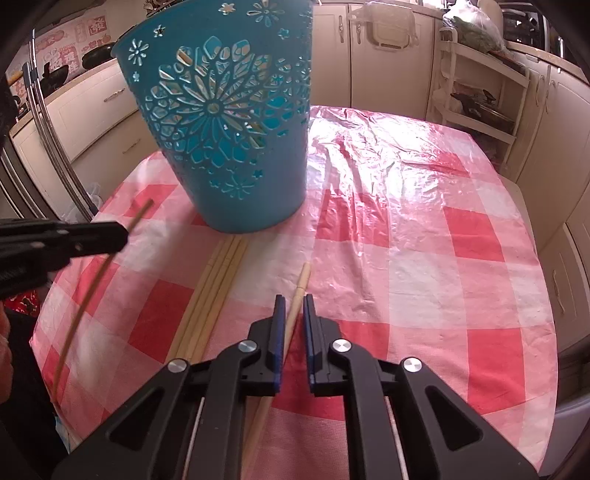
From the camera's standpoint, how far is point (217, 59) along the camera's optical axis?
2.74 inches

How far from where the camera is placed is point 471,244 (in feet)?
0.466

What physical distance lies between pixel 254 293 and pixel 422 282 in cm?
10.9

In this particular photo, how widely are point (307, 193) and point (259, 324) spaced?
128mm

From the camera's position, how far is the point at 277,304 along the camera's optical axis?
0.113 m

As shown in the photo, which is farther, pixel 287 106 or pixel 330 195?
pixel 330 195

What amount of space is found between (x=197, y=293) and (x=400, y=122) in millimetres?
345

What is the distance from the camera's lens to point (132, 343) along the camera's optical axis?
0.117 m

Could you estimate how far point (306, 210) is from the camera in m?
0.180

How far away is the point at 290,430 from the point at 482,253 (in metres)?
0.182

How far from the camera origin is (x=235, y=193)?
5.47 inches

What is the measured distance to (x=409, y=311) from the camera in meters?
0.119

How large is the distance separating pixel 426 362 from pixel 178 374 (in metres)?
0.120

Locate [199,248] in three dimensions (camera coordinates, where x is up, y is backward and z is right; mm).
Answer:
(-1, -165, -74)

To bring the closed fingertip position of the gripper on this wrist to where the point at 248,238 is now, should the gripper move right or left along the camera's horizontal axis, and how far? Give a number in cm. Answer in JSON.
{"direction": "left", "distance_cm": 3.6}

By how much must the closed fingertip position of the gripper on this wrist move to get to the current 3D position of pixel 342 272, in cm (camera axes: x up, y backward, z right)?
(2.0, -1.3, 2.9)

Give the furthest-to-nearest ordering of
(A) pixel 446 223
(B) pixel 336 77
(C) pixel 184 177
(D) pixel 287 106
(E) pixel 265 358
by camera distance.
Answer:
(B) pixel 336 77, (A) pixel 446 223, (C) pixel 184 177, (D) pixel 287 106, (E) pixel 265 358

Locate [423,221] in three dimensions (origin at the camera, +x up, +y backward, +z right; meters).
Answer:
(0.020, -0.161, 0.104)

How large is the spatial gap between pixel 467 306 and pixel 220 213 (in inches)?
7.18

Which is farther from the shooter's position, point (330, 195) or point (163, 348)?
point (330, 195)

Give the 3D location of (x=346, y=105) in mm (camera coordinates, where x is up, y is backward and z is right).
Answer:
(677, -916, 248)

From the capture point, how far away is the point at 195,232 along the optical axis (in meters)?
0.177

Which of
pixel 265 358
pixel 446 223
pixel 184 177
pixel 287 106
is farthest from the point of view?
pixel 446 223

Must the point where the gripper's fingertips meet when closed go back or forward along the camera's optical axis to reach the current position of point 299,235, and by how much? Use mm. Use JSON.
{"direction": "forward", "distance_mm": 35}

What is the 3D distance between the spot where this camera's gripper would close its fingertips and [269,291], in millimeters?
21

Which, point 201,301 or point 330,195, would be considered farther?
point 330,195

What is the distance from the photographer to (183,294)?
141 mm
